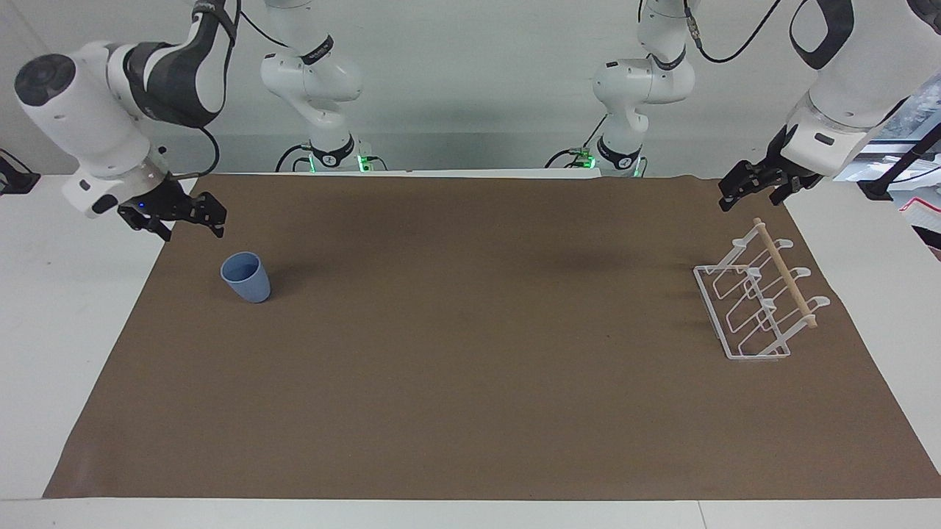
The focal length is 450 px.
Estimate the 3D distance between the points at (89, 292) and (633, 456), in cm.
119.5
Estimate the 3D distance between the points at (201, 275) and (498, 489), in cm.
80.5
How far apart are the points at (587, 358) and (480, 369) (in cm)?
22.4
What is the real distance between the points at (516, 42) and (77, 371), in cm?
151.9
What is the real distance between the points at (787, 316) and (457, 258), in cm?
74.9
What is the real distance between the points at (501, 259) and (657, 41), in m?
0.603
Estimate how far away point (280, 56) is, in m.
1.083
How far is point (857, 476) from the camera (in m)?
0.819
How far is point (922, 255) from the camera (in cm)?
113.3
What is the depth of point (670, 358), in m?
0.938
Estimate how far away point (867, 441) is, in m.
0.856
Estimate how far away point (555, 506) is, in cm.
77.7
